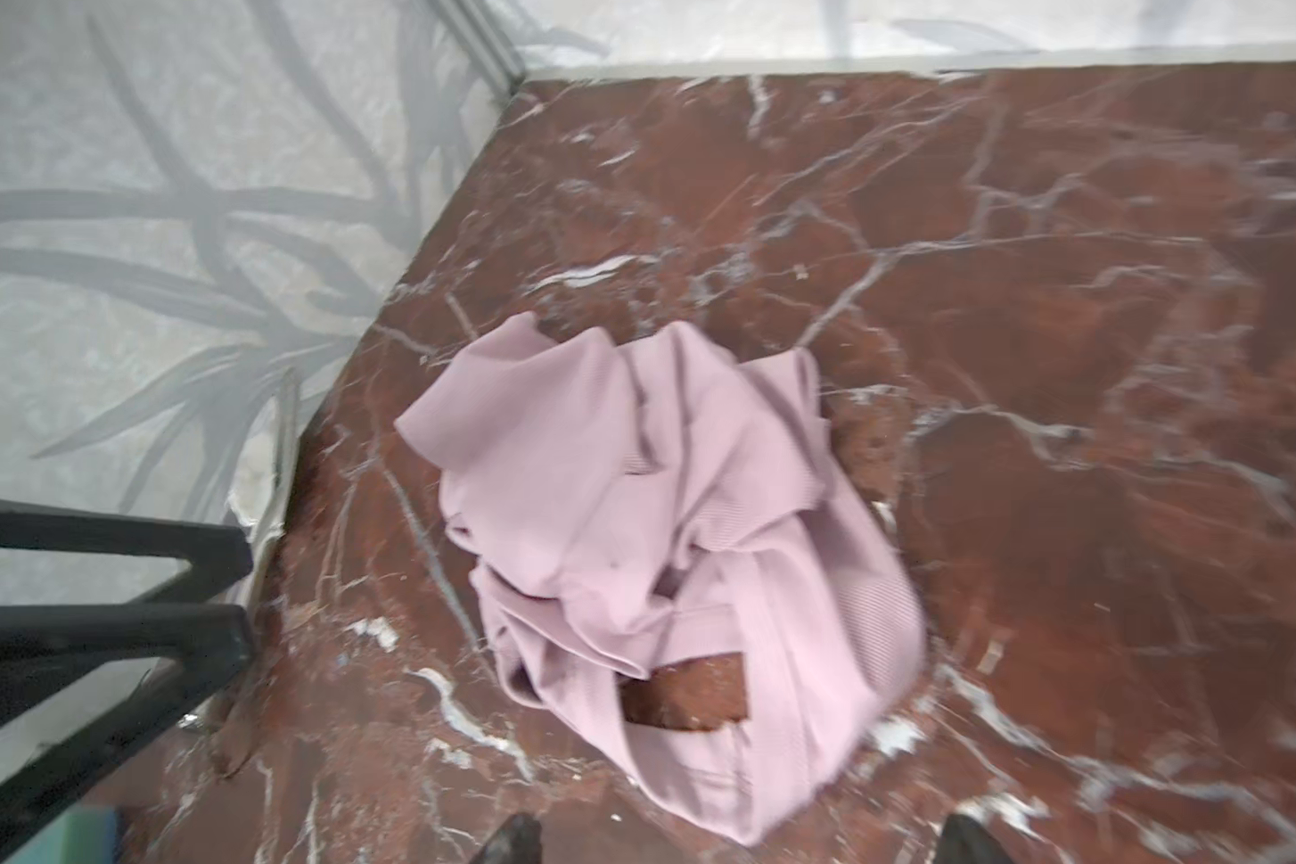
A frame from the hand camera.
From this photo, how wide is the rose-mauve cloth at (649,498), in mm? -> Roughly 204 mm
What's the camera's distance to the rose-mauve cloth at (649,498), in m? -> Roughly 0.296 m
